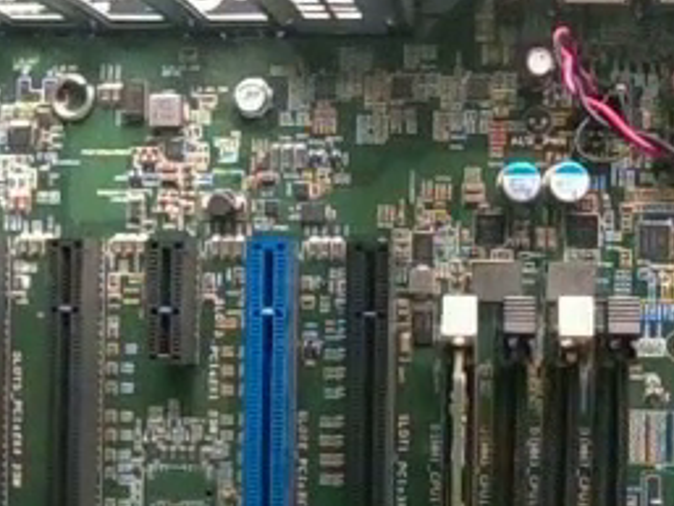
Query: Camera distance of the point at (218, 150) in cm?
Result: 21.9 cm.
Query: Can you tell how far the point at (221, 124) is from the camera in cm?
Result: 21.9 cm.
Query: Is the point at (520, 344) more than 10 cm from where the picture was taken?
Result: Yes.
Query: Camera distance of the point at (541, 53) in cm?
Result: 19.9 cm.
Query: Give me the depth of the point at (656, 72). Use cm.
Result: 20.7 cm.
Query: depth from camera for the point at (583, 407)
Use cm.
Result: 20.7 cm.
